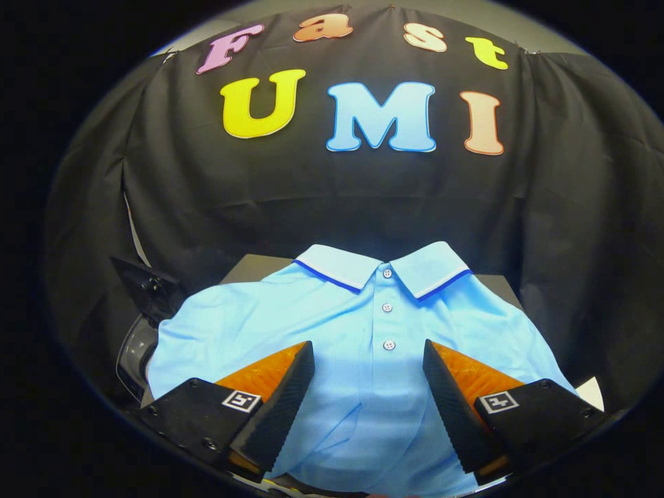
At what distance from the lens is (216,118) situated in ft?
1.965

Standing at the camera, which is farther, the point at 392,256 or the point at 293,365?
the point at 392,256

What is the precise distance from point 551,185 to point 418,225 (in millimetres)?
567

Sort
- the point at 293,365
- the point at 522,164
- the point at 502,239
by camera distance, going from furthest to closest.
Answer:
the point at 502,239 → the point at 522,164 → the point at 293,365

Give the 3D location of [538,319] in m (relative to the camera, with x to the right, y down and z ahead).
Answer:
(0.766, 0.316, 0.527)

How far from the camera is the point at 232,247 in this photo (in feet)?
2.739

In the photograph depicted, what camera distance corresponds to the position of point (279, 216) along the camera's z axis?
0.790 metres

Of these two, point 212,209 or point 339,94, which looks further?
point 212,209

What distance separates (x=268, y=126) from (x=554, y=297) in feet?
4.091

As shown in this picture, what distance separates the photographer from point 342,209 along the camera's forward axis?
768 millimetres

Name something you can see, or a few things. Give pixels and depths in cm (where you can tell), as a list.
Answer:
- collar [383,266]
- light blue polo shirt [355,332]: 17.8 cm

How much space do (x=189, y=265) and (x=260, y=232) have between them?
395 mm

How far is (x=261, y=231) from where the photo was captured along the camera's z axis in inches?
32.02

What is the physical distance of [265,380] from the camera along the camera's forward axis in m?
0.093

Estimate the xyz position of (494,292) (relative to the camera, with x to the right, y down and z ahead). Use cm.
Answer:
(19.4, 6.1, 21.3)

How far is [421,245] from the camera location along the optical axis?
2.598 ft

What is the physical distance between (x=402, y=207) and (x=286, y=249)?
0.465m

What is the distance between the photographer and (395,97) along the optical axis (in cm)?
54.1
